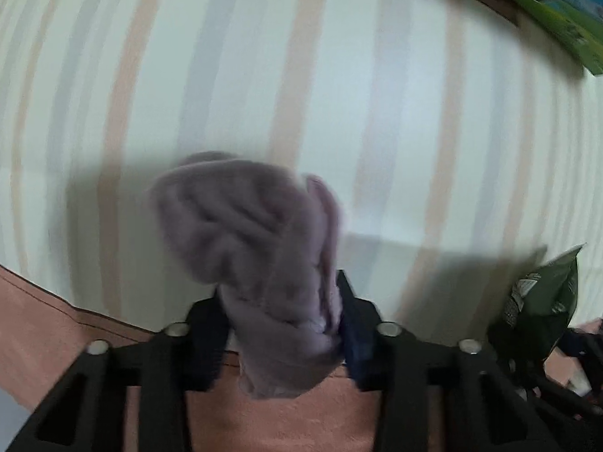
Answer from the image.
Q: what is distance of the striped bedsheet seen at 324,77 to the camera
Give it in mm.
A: 116 millimeters.
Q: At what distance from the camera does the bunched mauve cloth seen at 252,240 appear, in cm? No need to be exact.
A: 9 centimeters.
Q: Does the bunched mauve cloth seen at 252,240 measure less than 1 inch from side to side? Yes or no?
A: No.
